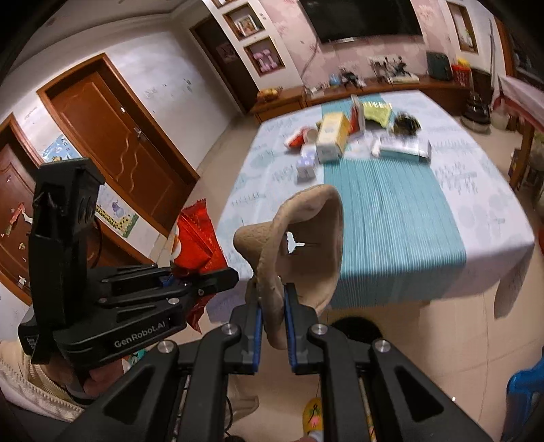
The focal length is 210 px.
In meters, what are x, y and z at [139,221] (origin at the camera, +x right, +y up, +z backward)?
(-1.213, 0.113, -1.615)

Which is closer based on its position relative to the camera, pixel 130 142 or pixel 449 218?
pixel 449 218

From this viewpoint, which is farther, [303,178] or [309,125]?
[309,125]

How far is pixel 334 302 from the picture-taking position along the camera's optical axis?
339 millimetres

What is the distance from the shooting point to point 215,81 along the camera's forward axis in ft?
8.844

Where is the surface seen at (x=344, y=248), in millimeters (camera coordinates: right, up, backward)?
(108, -21, -299)

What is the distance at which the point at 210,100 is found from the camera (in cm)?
262.8

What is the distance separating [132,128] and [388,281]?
2507mm

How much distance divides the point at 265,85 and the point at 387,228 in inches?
82.79

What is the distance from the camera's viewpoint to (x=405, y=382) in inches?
1.81

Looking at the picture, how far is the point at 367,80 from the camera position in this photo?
1.453 metres

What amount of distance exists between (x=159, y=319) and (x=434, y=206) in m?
0.379

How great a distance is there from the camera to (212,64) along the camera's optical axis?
2.571 metres

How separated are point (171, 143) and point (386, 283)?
2413mm

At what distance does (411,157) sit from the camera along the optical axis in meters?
0.327

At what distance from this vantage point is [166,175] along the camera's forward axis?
83.26 inches

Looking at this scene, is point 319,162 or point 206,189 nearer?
point 319,162

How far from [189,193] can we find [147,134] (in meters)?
0.915

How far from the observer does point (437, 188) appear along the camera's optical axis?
0.902 feet

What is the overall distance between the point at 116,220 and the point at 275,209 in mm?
1653

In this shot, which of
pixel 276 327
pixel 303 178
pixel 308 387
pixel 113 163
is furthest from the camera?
pixel 113 163

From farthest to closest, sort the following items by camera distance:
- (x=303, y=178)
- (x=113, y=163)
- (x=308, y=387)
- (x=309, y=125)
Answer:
1. (x=113, y=163)
2. (x=308, y=387)
3. (x=309, y=125)
4. (x=303, y=178)

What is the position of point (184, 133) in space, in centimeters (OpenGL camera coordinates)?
(-110.6, 125.5, -221.0)
